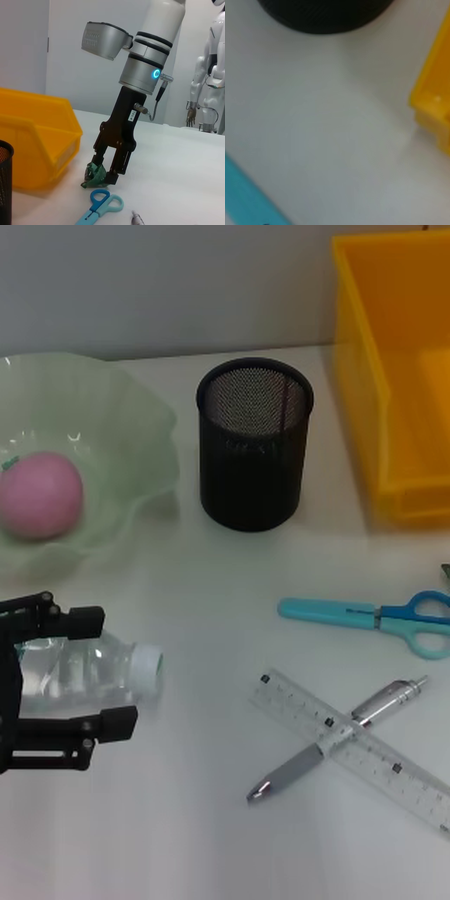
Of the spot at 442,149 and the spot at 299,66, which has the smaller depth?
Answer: The spot at 442,149.
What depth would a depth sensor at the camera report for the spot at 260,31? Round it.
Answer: Approx. 25 centimeters.
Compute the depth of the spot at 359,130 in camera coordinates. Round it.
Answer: Approx. 23 centimeters.
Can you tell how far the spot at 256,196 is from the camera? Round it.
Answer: Approx. 22 centimeters.
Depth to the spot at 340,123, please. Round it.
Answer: Approx. 23 centimeters.
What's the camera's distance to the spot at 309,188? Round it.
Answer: Approx. 22 centimeters.
